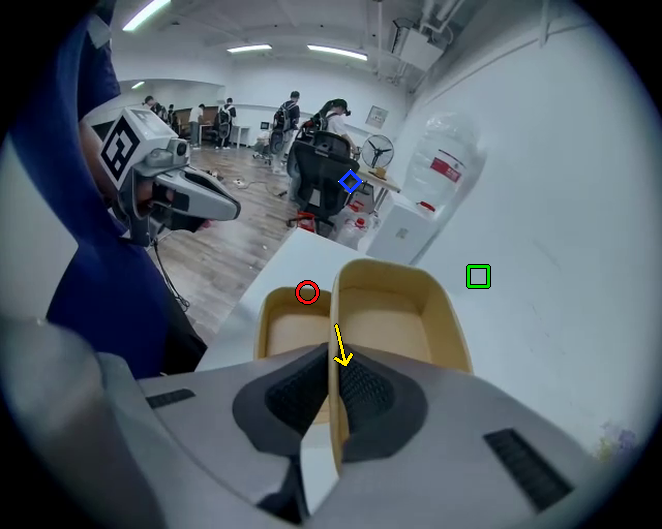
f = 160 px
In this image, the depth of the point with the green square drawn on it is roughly 42.5 cm.
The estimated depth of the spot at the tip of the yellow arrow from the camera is 9.3 cm.
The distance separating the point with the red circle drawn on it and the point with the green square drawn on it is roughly 57.2 cm.
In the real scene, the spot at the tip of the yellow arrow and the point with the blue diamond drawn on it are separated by 129.8 cm, point to point.
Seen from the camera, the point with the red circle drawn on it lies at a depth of 23.3 cm.
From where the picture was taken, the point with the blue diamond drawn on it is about 114.4 cm away.
